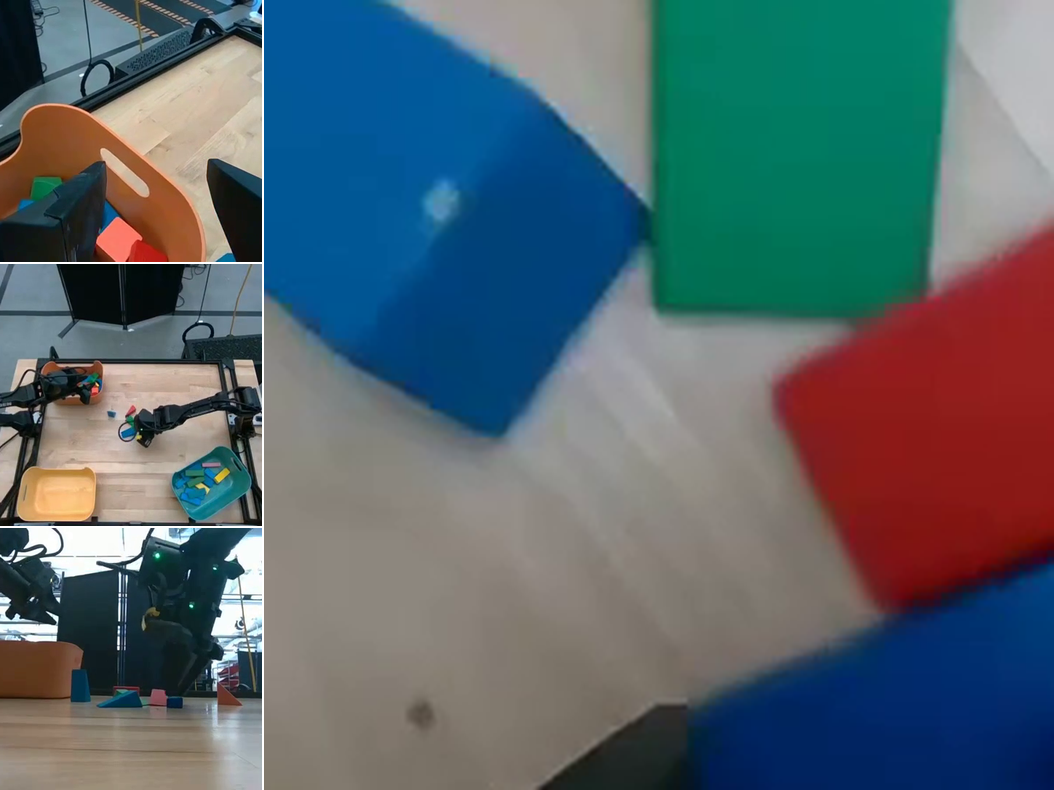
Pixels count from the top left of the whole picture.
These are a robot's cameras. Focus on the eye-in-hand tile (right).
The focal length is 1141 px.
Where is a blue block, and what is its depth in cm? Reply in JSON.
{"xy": [346, 161], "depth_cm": 10.8}
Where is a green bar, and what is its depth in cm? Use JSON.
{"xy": [801, 93], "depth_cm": 11.4}
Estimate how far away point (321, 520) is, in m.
0.13
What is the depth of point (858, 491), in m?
0.12
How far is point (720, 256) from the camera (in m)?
0.12
